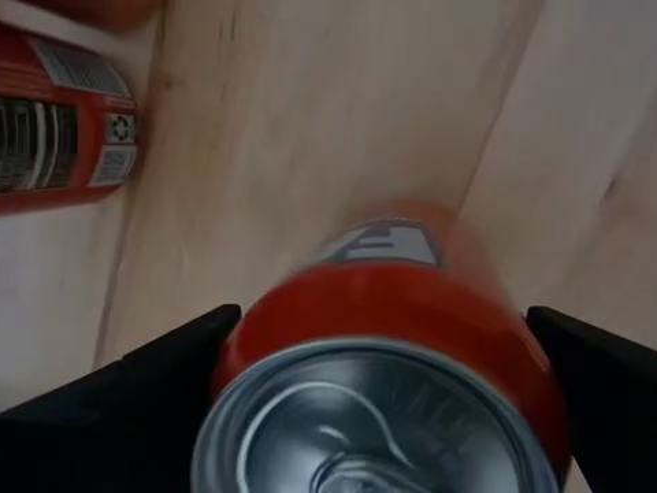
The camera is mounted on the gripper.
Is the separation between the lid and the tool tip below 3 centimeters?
no
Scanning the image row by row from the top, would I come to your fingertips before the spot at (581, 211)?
No.
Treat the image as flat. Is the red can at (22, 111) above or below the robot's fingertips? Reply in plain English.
The red can at (22, 111) appears above the robot's fingertips in the image.
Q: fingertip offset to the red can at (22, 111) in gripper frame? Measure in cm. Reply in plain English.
Looks like 10.5 centimeters to the left, 5.0 centimeters up and 3.8 centimeters forward.
